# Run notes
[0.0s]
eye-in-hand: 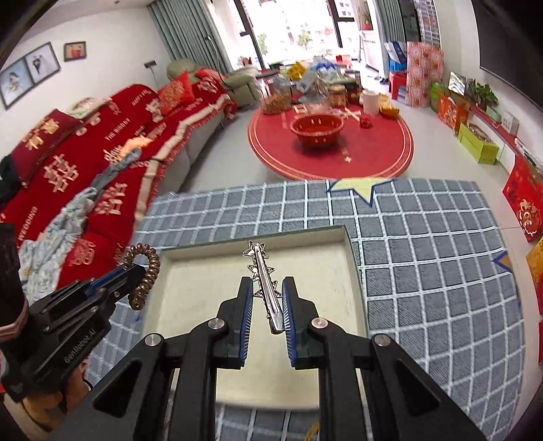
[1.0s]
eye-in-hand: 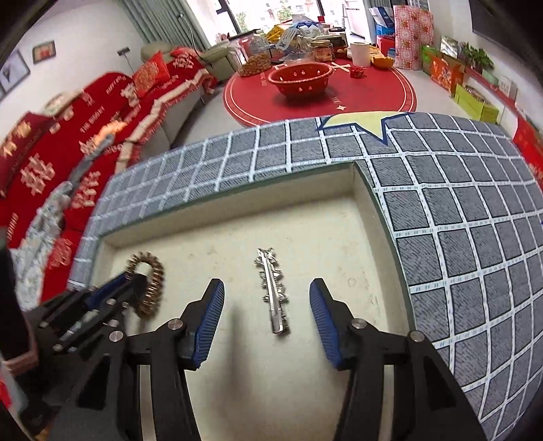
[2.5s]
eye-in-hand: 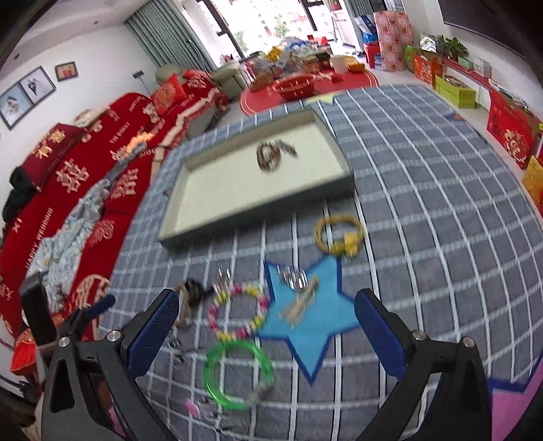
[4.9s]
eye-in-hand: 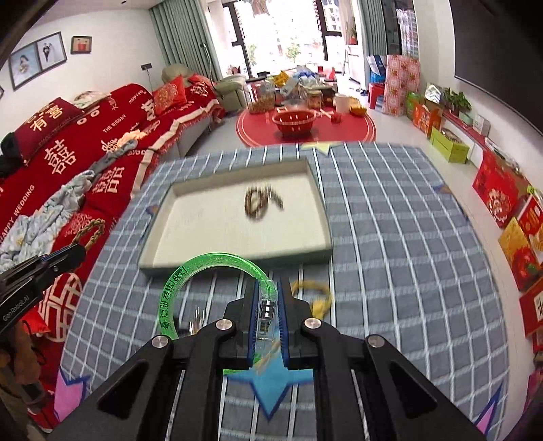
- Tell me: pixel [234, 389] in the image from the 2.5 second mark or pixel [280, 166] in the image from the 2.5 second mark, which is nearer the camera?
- Pixel [234, 389] in the image from the 2.5 second mark
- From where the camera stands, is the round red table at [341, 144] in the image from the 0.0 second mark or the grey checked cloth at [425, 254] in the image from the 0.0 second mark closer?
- The grey checked cloth
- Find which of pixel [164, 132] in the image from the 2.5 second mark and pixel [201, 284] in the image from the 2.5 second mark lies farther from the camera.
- Pixel [164, 132] in the image from the 2.5 second mark
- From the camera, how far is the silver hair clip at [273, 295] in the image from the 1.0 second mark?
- Roughly 13.5 cm
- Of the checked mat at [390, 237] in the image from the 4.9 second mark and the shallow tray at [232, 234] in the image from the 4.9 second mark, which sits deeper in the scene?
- The shallow tray
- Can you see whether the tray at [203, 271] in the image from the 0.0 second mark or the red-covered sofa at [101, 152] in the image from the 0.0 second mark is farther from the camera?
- The red-covered sofa
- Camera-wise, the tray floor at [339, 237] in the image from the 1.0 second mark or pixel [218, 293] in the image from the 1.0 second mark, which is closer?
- Pixel [218, 293] in the image from the 1.0 second mark
